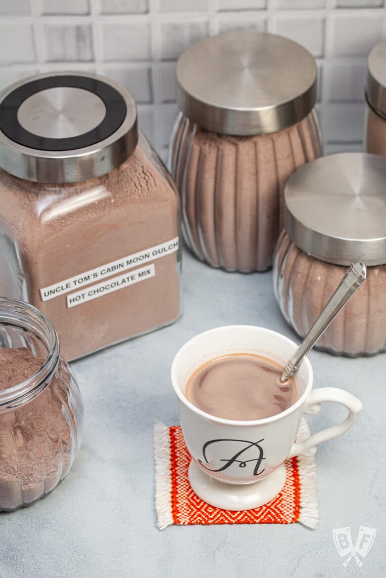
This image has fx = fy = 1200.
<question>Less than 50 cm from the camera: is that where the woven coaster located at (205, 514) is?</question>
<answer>No</answer>
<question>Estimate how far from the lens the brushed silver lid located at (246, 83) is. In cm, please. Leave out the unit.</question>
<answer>90.2</answer>
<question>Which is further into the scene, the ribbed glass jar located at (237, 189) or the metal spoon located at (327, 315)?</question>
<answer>ribbed glass jar</answer>
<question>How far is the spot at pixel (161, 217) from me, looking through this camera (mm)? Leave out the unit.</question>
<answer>868</answer>
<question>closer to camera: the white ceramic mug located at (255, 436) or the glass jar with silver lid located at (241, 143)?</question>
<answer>white ceramic mug</answer>
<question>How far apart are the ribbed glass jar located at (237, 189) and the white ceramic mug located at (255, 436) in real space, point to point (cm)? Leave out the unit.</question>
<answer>24.4</answer>
